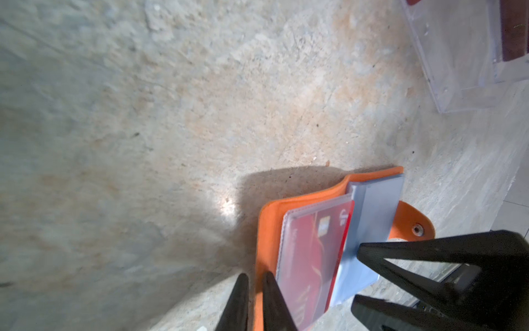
Prompt: i'm wondering: would 1 inch forward take the fingertips past the red credit card @ [315, 230]? (Y/N)
Response: Y

Prompt: Judging by the picture, is the bare orange cover @ [408, 216] right of the gripper or left of it?
Response: right

Prompt: Going by the photo, to move the red credit card @ [315, 230] to where the bare orange cover @ [408, 216] is, would you go right or left?
Response: right

Prompt: In this wrist-camera image, is the red credit card @ [315, 230] farther from the camera than the bare orange cover @ [408, 216] or closer to it?
Response: closer

